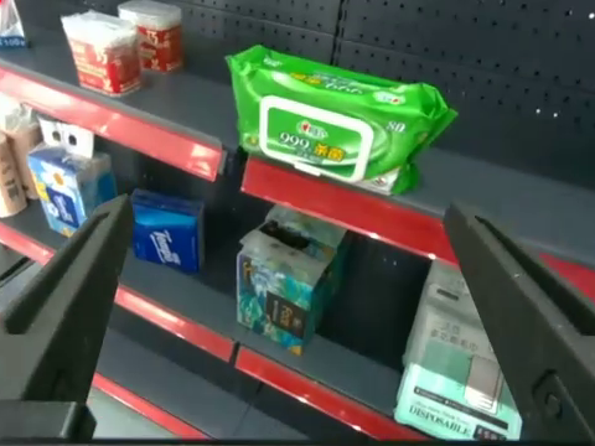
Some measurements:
The estimated depth of pixel (288, 244) from the camera is 64 centimeters.
From the lens, pixel (471, 35) is about 58 centimeters away.
The camera sees pixel (325, 392) at a depth of 67 centimeters.
The distance between the camera and pixel (501, 61) comes out to 58 centimeters.
